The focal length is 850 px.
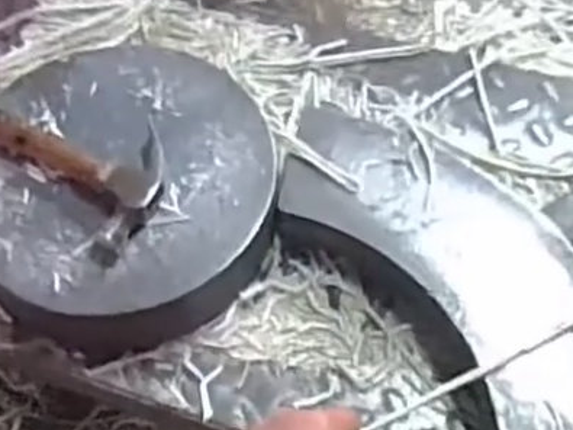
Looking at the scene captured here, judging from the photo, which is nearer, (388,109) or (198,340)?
(198,340)

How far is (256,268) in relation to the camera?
2.243 ft

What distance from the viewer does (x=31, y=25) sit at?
836 millimetres

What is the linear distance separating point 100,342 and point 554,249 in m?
0.35

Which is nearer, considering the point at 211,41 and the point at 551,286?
the point at 551,286

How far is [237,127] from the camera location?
0.69 m

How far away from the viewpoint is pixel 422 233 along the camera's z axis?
0.67m

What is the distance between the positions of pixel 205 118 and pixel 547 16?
0.58 metres

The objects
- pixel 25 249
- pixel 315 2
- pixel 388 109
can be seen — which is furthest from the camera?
pixel 315 2

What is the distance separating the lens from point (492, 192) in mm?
684

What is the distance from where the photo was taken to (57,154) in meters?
0.67

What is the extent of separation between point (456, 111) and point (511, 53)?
0.33 metres

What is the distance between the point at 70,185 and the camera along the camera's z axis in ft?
2.17

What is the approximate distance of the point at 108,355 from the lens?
65.1 centimetres

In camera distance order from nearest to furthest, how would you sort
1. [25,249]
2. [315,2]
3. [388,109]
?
[25,249], [388,109], [315,2]

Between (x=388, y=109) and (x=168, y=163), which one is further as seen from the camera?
(x=388, y=109)

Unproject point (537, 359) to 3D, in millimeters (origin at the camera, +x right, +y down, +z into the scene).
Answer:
(175, 101, 604)

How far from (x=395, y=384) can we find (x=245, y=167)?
0.20 metres

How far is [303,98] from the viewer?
30.90 inches

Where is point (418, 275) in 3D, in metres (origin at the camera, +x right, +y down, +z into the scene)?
(0.099, 0.046, 0.646)

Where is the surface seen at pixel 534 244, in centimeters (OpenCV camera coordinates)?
(18.8, 2.3, 65.9)

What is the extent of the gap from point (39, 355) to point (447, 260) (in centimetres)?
32.8

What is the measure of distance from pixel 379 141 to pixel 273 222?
11.3 centimetres
